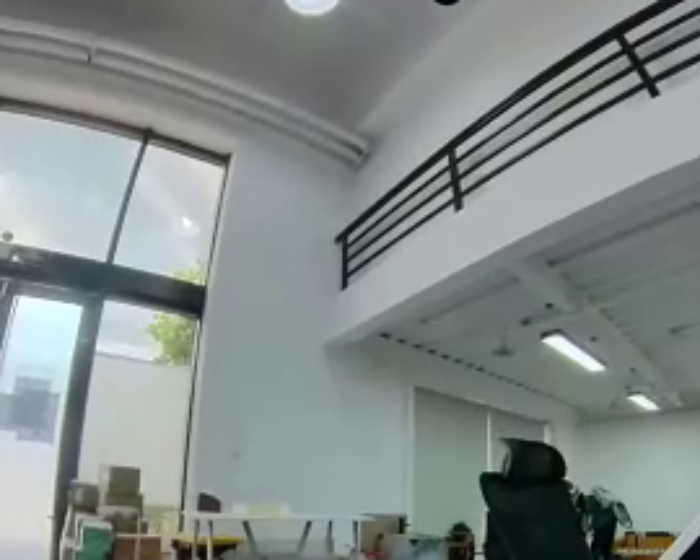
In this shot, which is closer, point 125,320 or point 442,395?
point 125,320

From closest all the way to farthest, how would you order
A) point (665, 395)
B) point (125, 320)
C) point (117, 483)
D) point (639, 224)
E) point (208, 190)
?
point (117, 483), point (639, 224), point (125, 320), point (208, 190), point (665, 395)

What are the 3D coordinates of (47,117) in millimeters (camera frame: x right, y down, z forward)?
(-3024, -1944, 3634)

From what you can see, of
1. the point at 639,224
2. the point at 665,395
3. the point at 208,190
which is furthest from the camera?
the point at 665,395

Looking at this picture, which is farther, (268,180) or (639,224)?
(268,180)

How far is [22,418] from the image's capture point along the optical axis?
2.45 meters

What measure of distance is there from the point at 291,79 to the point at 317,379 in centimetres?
334.5

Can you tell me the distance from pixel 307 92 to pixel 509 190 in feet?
9.68

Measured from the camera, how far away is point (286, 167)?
4625mm

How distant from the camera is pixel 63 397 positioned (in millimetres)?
2703

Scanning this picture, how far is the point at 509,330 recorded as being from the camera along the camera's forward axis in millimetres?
4250

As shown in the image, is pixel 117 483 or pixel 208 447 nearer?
pixel 117 483

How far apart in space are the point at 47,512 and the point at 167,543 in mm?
1461

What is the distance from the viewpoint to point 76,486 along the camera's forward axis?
2.09 metres

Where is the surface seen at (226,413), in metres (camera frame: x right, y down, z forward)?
(-1.091, 1.124, 3.177)

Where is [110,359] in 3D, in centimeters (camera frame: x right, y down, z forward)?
(-210.0, 56.8, 305.5)

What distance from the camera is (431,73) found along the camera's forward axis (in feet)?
13.74

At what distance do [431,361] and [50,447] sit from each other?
4.25 meters

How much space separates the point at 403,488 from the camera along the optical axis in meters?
3.90

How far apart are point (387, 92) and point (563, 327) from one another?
325.9 cm

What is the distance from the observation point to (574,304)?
3510 mm

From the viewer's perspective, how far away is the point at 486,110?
326.6cm

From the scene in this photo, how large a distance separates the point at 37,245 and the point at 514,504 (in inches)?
160.26
